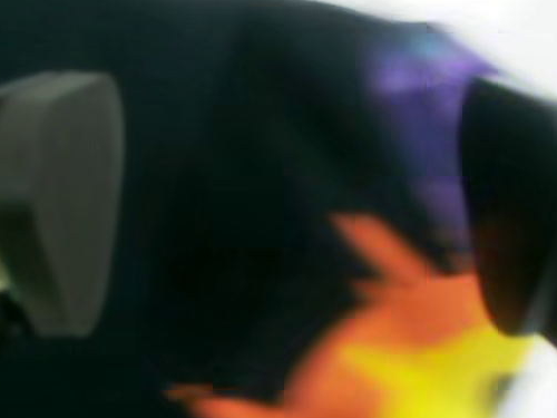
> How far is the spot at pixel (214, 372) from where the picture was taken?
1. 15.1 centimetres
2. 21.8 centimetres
2
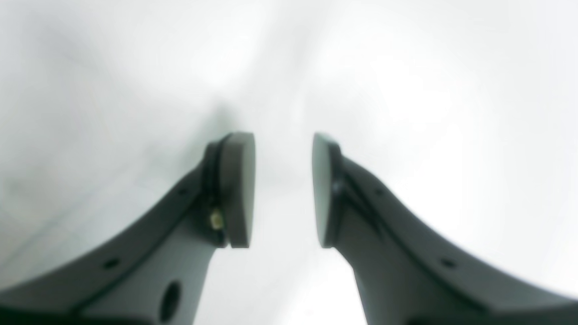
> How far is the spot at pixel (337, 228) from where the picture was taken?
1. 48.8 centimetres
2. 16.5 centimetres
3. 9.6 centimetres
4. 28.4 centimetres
3
